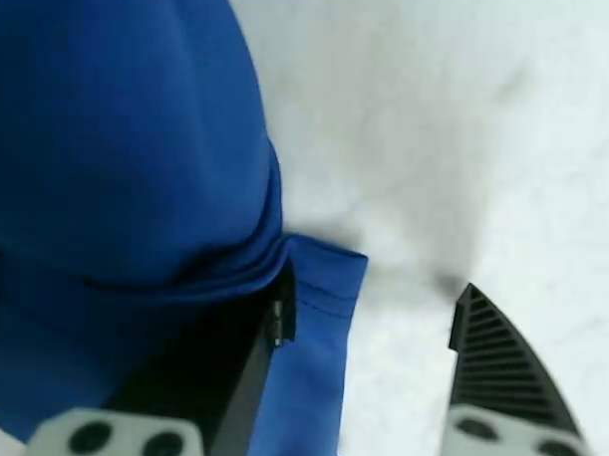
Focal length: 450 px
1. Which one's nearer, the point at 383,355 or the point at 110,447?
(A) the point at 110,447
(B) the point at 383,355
A
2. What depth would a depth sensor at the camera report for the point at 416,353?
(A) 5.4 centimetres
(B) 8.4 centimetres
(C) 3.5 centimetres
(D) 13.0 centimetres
D
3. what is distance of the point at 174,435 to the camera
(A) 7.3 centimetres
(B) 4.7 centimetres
A
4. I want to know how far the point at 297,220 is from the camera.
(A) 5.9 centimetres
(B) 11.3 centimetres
B
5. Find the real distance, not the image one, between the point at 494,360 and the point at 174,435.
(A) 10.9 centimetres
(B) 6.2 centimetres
B
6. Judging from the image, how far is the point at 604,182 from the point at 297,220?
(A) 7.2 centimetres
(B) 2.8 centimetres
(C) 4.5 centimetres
A
